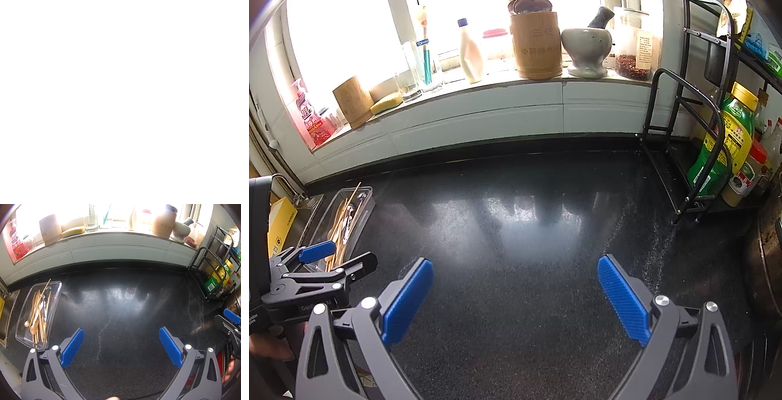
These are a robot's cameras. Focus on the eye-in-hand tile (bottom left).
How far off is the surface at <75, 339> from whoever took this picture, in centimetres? 8.5 cm
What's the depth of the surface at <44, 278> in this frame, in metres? 0.377 m
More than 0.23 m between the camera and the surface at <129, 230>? yep
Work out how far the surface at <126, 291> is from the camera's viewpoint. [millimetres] 348 mm
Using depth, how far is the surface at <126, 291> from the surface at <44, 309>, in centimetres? 32.7 cm
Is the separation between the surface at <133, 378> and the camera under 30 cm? yep
